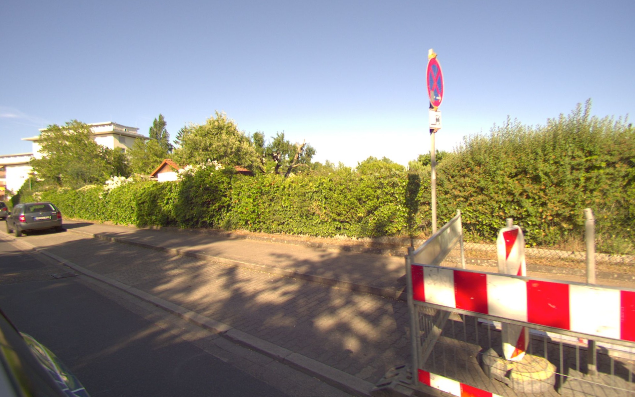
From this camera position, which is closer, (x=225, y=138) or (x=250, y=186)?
(x=250, y=186)

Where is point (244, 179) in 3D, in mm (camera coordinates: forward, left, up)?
(10601, 2181, 555)

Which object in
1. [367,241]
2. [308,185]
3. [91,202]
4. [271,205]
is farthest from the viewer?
[91,202]

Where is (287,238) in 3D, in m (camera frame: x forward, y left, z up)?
(8.75, 0.66, -1.05)

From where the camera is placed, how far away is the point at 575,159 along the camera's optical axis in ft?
15.6

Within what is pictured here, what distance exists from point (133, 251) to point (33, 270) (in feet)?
7.26

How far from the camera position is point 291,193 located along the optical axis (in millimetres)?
8833

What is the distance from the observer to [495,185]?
5.57 meters

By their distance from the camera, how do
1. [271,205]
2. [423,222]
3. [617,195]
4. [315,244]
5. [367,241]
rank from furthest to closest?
[271,205], [315,244], [367,241], [423,222], [617,195]

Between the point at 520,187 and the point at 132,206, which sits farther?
the point at 132,206

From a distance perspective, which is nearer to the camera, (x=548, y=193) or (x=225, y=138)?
(x=548, y=193)

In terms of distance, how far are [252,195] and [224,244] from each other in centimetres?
169

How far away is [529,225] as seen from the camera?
5395 mm

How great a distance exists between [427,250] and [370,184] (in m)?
1.73

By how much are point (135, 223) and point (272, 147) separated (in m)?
7.47

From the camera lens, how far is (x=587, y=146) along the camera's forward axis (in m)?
4.83

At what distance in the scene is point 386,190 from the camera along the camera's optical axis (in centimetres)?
705

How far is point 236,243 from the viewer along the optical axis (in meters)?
8.92

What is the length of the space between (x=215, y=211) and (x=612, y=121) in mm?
9878

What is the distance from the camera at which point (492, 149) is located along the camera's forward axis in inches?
222

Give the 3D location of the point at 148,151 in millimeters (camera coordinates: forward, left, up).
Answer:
(69171, 34521, 9345)

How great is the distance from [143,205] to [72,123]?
63.6 m

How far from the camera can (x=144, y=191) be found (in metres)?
13.8
